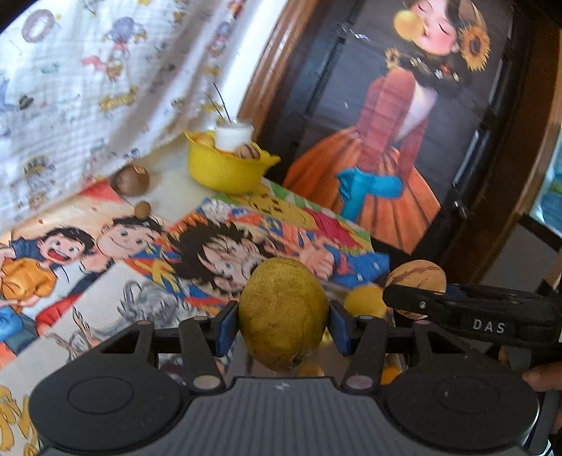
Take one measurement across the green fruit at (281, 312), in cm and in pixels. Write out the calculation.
Physical size ~ 5.0 cm
Opposite edges: (246, 345), (317, 279)
Size in the image = sqrt((317 - 246)**2 + (345 - 279)**2) = 97 px
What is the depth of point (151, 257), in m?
0.292
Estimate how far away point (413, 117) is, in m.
0.755
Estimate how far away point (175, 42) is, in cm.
29.0
